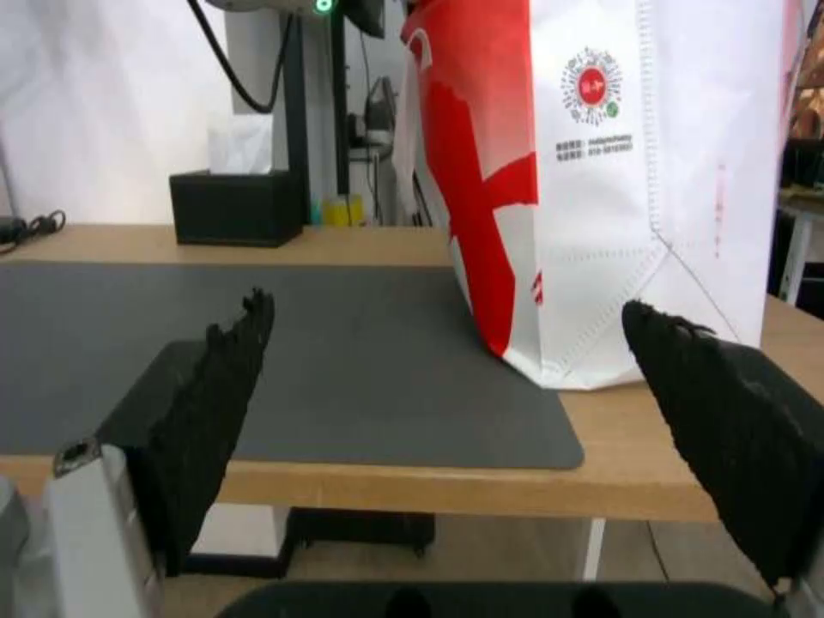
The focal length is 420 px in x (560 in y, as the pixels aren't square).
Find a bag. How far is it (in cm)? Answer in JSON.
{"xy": [601, 172], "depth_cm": 32.0}
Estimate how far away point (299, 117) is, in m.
0.977
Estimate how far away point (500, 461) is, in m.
0.283
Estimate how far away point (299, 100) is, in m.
0.971
